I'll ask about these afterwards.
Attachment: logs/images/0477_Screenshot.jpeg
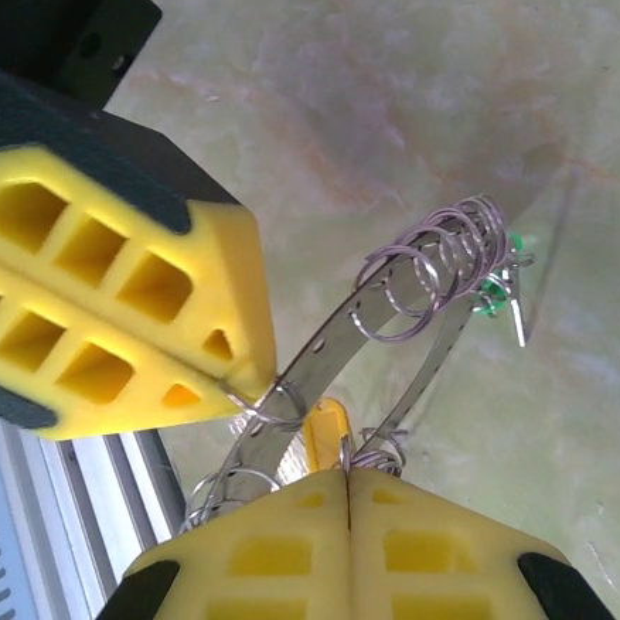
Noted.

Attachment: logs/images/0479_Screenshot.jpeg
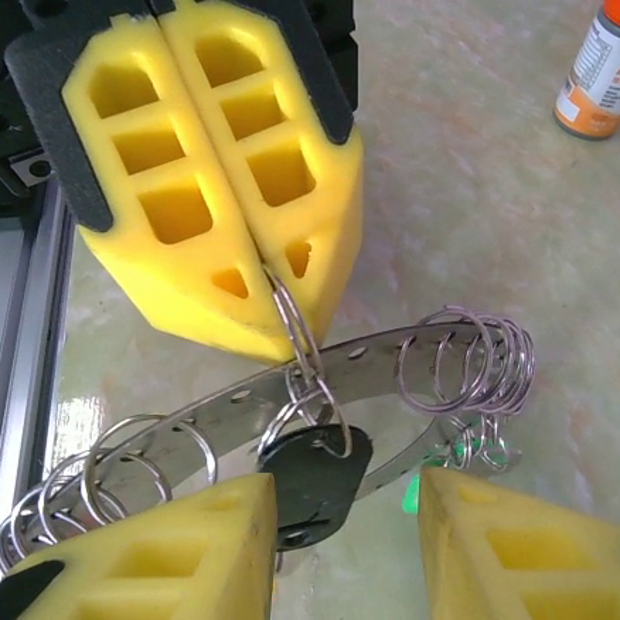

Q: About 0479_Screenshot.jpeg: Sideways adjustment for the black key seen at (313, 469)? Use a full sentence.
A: The lateral move that lines the hand up with the black key seen at (313, 469) is 0.6 cm left.
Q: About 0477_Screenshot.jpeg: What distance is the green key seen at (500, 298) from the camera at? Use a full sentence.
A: Relative to the camera, the green key seen at (500, 298) sits at a depth of 24.9 cm.
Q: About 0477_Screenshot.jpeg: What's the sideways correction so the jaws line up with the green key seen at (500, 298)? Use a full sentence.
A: The left-right offset of the green key seen at (500, 298) with respect to the end effector is 7.1 cm right.
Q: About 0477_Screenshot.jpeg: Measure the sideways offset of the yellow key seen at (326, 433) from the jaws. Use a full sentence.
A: Measured left/right from the fingertips, the yellow key seen at (326, 433) sits 0.7 cm left.
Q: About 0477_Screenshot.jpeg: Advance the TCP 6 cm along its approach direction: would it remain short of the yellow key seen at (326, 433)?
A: Yes
